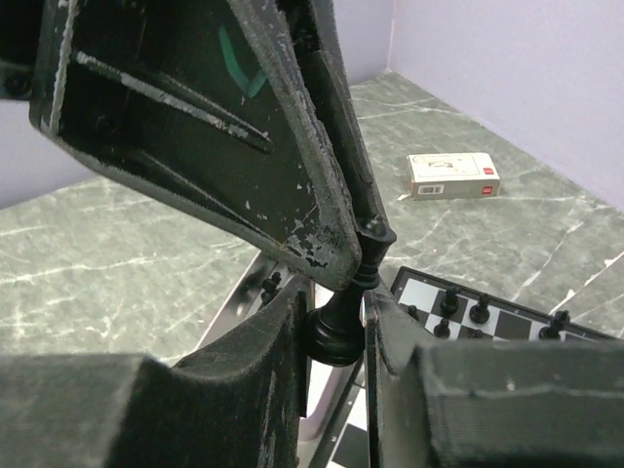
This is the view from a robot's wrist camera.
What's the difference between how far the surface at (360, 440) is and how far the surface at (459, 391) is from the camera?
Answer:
Approx. 30.3 centimetres
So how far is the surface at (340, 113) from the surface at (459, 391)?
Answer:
Approx. 9.2 centimetres
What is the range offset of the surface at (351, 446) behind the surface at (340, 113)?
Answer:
Approx. 22.1 centimetres
